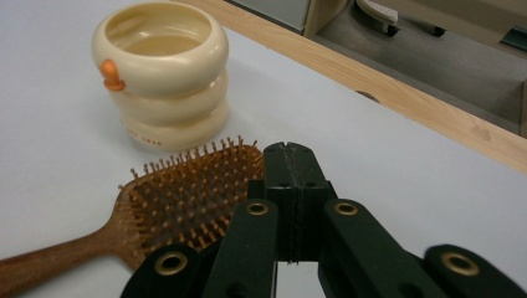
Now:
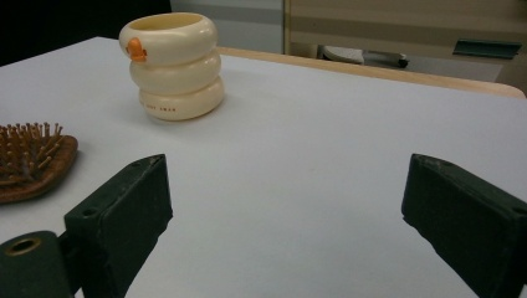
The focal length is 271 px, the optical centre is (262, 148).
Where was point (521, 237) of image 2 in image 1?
on the gripper
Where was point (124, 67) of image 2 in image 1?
hidden
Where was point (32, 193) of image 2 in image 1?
out of view
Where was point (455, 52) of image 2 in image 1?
[504, 42]
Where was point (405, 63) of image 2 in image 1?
[441, 32]
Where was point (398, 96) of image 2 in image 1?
[433, 159]
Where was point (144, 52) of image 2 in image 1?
[123, 83]
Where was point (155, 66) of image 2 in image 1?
[140, 95]
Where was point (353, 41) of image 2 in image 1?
[393, 0]
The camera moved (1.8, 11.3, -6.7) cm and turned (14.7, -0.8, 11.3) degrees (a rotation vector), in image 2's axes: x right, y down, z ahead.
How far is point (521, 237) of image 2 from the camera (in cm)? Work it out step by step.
Match in image 1: it moves with the camera, so can't triangulate
Depth by eye: about 6.0 cm
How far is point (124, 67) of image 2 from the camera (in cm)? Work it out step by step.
Match in image 1: hidden, so can't triangulate
Depth by eye: about 46.0 cm
